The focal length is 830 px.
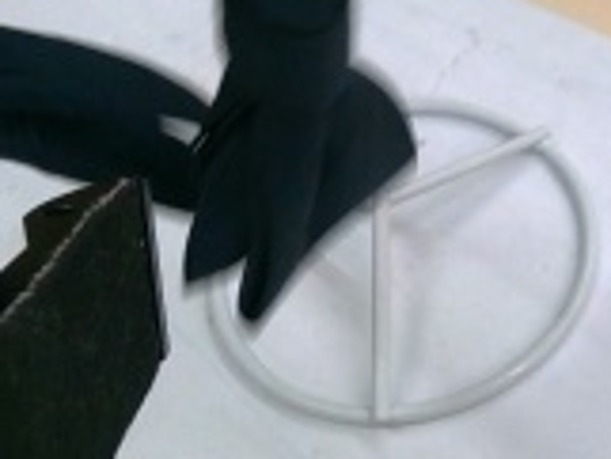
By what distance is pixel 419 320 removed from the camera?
0.273m

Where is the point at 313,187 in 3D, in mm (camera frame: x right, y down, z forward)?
(2, -7, 141)

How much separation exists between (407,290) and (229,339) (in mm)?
62

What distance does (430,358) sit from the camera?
0.263 m

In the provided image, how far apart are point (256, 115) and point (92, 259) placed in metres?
0.047

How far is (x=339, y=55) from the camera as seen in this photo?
119 mm

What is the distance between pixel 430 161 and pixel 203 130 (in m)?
0.198

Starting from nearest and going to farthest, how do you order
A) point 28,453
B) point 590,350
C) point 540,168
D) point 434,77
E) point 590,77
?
point 28,453, point 590,350, point 540,168, point 590,77, point 434,77

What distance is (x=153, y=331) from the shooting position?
101 millimetres

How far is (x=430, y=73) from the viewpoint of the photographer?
1.132 feet

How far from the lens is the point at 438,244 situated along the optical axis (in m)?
0.290

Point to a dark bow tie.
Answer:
(271,51)

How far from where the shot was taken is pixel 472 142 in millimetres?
315

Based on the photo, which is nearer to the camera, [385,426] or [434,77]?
[385,426]

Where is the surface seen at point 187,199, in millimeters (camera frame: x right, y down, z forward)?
(-18, -5, 134)

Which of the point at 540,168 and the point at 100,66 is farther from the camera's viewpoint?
the point at 540,168

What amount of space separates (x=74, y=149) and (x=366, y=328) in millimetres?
166

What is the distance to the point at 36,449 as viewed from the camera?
77 millimetres
